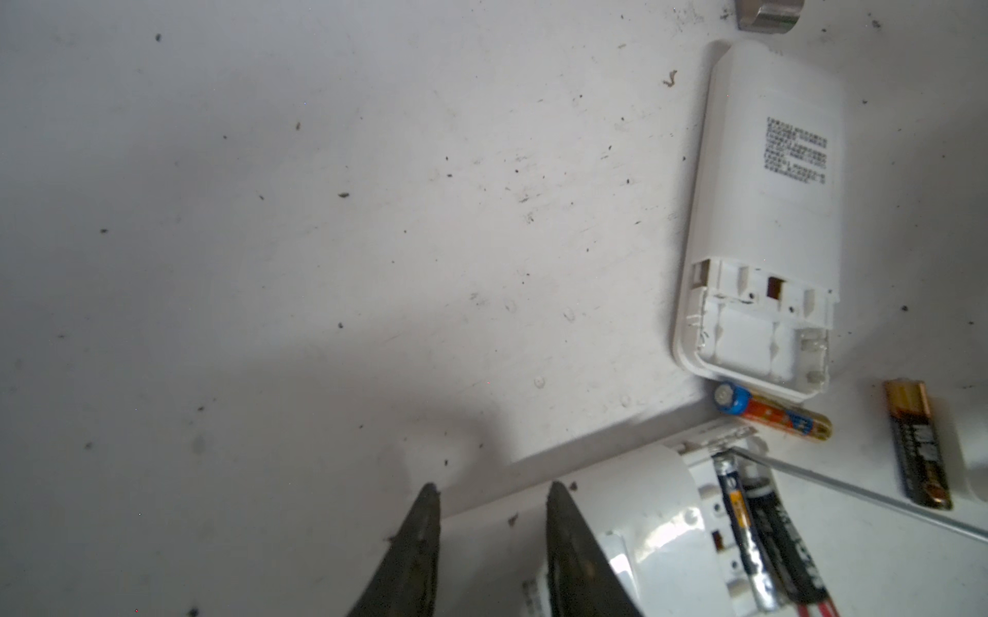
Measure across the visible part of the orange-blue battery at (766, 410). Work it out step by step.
Real size ≈ 4.5 cm
Endpoints: (713, 393), (831, 432)
Size in the image = √((831 - 713)² + (432 - 393)²) = 124 px
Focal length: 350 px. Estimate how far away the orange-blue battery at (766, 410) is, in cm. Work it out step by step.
Distance = focal length · real size / size in the image = 350 · 4.5 / 124 = 12.7 cm
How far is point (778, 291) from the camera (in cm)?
12.2
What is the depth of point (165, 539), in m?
0.094
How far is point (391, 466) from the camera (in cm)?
10.6
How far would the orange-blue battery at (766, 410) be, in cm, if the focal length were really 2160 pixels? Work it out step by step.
Distance = focal length · real size / size in the image = 2160 · 4.5 / 124 = 78.4 cm
